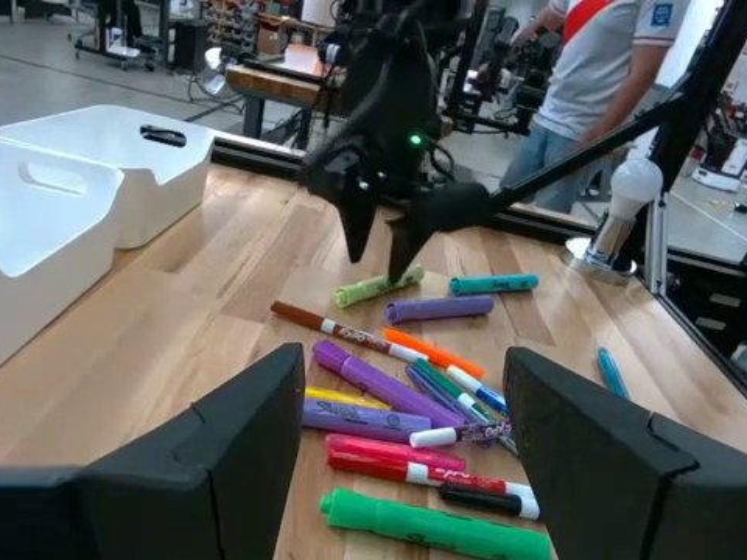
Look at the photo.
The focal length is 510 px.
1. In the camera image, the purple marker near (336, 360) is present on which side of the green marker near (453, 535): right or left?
left
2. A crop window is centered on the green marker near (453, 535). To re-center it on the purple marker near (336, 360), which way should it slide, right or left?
left
